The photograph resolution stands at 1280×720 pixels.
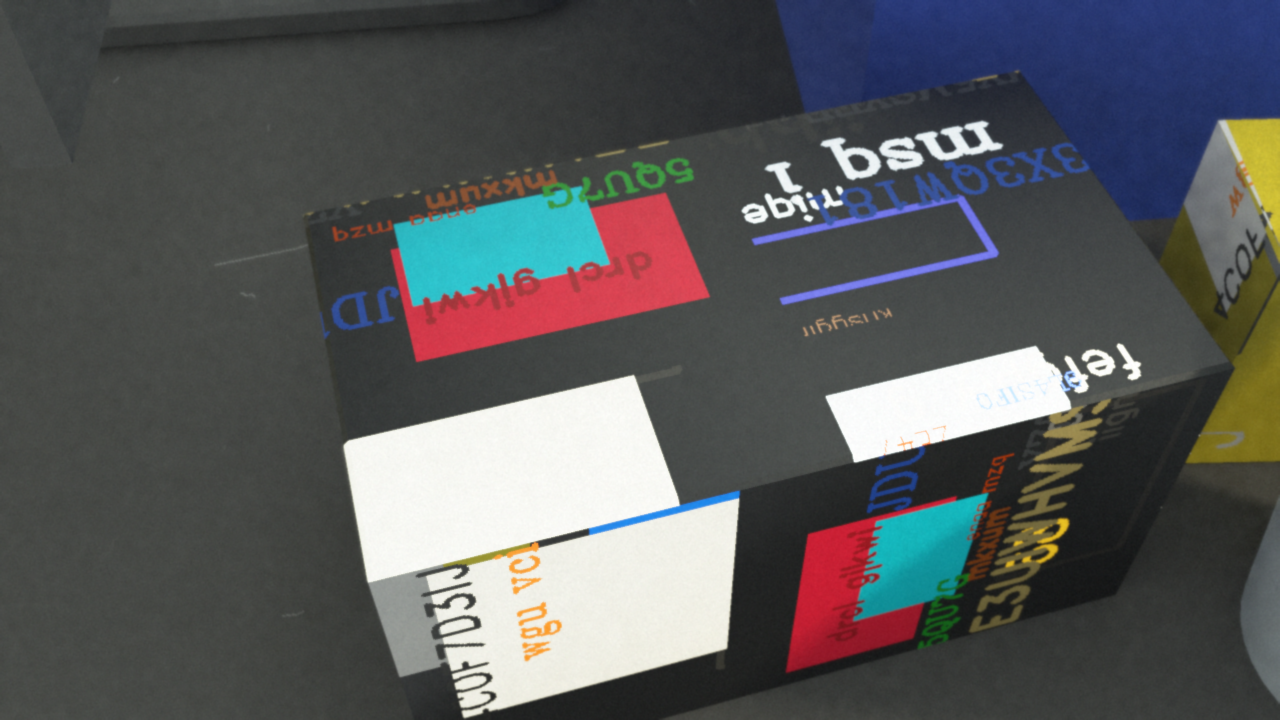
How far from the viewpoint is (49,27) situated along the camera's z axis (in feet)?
0.58

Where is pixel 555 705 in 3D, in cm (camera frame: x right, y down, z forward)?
(-1.4, 5.6, 21.8)

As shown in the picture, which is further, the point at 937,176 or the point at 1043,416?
the point at 937,176

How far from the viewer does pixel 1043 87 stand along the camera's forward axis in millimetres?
275

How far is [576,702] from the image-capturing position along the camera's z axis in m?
0.22

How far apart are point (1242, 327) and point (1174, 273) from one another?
32 millimetres

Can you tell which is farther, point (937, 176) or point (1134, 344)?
point (937, 176)

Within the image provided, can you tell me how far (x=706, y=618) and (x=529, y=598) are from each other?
0.03 m

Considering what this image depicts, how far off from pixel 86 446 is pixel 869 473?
0.17 meters

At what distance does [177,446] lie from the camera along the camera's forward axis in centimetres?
27.2

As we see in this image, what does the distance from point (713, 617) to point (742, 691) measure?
0.100ft

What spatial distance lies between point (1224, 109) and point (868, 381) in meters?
0.14

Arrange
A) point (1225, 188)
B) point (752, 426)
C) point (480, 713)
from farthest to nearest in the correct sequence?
1. point (1225, 188)
2. point (480, 713)
3. point (752, 426)

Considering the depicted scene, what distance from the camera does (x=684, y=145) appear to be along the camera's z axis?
22.6 cm

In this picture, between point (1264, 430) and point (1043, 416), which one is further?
point (1264, 430)

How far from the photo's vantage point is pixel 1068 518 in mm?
218

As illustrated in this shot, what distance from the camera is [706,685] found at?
0.23m

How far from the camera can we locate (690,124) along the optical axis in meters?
0.33

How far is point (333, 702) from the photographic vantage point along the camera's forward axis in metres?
0.24

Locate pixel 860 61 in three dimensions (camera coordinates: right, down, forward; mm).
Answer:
(44, -60, 271)

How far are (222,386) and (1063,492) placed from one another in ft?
0.56

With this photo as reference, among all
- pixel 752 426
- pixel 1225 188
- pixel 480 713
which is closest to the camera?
pixel 752 426

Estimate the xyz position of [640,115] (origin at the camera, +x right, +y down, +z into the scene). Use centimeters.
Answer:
(0.0, -6.0, 33.4)
